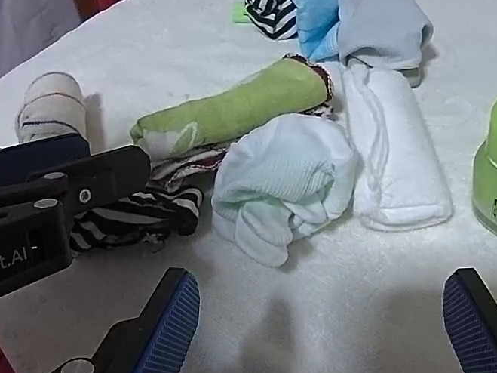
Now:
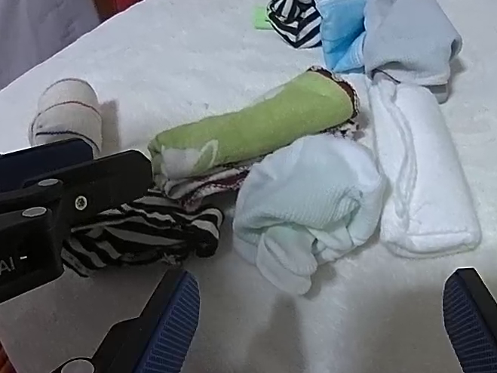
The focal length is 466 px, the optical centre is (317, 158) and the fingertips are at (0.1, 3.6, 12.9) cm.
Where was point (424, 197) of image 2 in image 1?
[395, 172]
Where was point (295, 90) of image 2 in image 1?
[271, 76]
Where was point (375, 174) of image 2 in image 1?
[347, 149]
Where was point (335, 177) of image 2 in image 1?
[308, 153]
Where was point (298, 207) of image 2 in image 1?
[273, 181]
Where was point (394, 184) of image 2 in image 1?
[366, 160]
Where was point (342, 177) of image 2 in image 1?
[315, 152]
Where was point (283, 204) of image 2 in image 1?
[259, 178]
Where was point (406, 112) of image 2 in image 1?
[378, 94]
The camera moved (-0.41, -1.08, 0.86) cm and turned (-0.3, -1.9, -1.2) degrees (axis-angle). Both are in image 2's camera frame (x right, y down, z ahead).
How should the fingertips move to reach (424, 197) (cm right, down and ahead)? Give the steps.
In image 1: (395, 172)
Lens distortion: small
Corrected for the turn = (395, 172) rotated by (0.3, 1.9, 1.2) degrees = (411, 171)
Shift in y = 171 − 197 = -26 px
Pixels from centre = 171 − 158 = 13 px
Depth = (focal length × move down − pixels from centre × move ahead) ÷ shift = (466 × (-1.08) − 13 × 0.86) ÷ (-26) = (-503.28 − 11.18) ÷ (-26) = -514.46 ÷ (-26) = 19.8 cm
Right of the camera ≈ 4.7 cm
Down from the camera ≈ 1.7 cm
From the fingertips = (right, down, depth) − fingertips = (4.7, 1.7, 19.8) − (0.1, 3.6, 12.9) = (4.6, -1.9, 6.9) cm
Between the fingers? no
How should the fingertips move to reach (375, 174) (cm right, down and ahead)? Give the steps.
In image 1: (347, 149)
Lens distortion: small
Corrected for the turn = (347, 149) rotated by (0.3, 1.9, 1.2) degrees = (363, 147)
Shift in y = 147 − 174 = -27 px
Pixels from centre = 147 − 158 = -11 px
Depth = (focal length × move down − pixels from centre × move ahead) ÷ shift = (466 × (-1.08) − (-11) × 0.86) ÷ (-27) = (-503.28 − (-9.46)) ÷ (-27) = -493.82 ÷ (-27) = 18.3 cm
Right of the camera = (x − centre x) × depth ÷ focal length = (375 − 317) × 18.3 ÷ 466 = 2.3 cm
Down from the camera = (y − centre y) × depth ÷ focal length = (174 − 158) × 18.3 ÷ 466 = 0.6 cm
From the fingertips = (right, down, depth) − fingertips = (2.3, 0.6, 18.3) − (0.1, 3.6, 12.9) = (2.2, -3.0, 5.4) cm
Between the fingers? no
